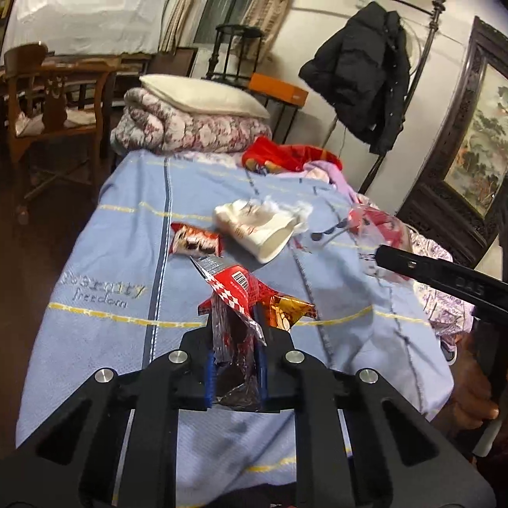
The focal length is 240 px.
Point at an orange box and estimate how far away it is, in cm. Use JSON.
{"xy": [276, 88], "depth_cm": 124.7}
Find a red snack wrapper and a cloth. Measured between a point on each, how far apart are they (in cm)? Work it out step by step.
Red snack wrapper: pixel (190, 240), depth ≈ 24.3 cm
Cloth: pixel (361, 67), depth ≈ 59.8 cm
Gap in the image plane ≈ 81.8 cm
Depth gap = 59.8 - 24.3 = 35.5 cm
Distance = √(gap in the image plane² + depth gap²) = √(81.8² + 35.5²) = 89.2 cm
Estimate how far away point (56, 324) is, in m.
0.152
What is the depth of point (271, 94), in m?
1.284
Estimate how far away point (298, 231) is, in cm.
32.3
